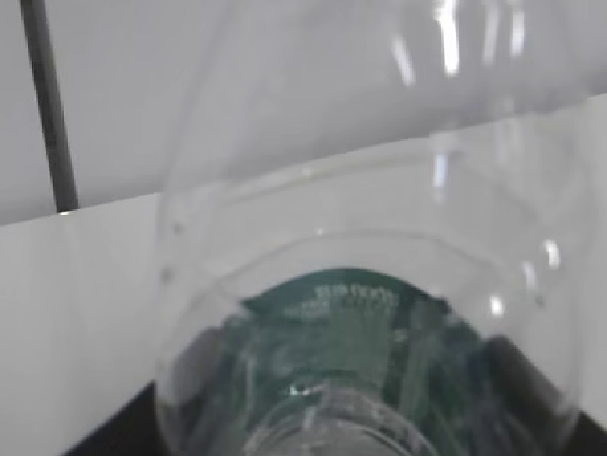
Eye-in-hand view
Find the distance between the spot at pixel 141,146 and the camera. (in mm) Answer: 302mm from the camera.
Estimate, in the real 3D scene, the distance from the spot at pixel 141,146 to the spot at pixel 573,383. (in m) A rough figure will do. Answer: Best guess: 0.20m.
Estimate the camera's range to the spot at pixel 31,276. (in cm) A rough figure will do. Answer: Depth: 25cm.
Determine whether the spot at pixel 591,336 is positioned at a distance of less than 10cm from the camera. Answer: nope
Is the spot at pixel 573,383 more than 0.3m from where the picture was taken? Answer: nope
